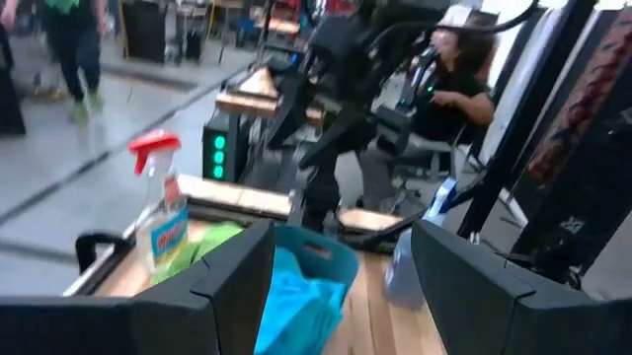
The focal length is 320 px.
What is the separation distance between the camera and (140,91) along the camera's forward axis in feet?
13.476

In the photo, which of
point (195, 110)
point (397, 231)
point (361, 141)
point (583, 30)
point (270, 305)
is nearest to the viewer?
point (361, 141)

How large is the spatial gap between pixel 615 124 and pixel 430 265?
98.27 inches

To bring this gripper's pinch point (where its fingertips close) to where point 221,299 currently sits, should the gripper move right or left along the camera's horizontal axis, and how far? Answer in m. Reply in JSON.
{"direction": "left", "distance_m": 0.029}

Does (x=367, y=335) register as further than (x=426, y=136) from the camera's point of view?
No

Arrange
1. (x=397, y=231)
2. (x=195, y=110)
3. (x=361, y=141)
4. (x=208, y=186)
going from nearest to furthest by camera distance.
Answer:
(x=361, y=141) < (x=397, y=231) < (x=208, y=186) < (x=195, y=110)

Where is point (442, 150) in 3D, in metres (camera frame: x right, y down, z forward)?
(0.884, -0.212, 2.261)

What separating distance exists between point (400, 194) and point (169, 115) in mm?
2683

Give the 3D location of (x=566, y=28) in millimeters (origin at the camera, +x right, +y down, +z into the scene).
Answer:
(445, -273, 566)

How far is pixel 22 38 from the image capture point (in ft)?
13.541

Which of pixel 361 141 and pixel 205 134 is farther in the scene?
pixel 205 134

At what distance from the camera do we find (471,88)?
2.101 meters

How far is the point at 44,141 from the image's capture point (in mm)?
2645

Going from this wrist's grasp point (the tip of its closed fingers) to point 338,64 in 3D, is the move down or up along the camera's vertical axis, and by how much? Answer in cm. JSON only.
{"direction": "up", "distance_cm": 13.3}

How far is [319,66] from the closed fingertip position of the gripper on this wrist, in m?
0.271

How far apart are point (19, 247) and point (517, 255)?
2275 mm

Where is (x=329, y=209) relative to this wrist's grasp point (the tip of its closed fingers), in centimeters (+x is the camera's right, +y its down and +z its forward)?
(1.5, 4.7, 61.7)

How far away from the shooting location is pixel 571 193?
2117 millimetres

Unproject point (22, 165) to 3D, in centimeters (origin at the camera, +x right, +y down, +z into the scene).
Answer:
(-215.5, -11.0, 230.2)

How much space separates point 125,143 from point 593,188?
364.3cm

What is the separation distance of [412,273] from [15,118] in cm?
336.6

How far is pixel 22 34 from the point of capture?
399.8 centimetres

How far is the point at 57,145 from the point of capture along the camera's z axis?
8.602 feet

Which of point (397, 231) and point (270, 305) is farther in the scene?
point (397, 231)

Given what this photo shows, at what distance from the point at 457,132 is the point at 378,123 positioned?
2171mm

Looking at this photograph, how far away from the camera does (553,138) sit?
2.460 meters

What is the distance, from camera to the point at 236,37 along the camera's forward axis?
5.507m
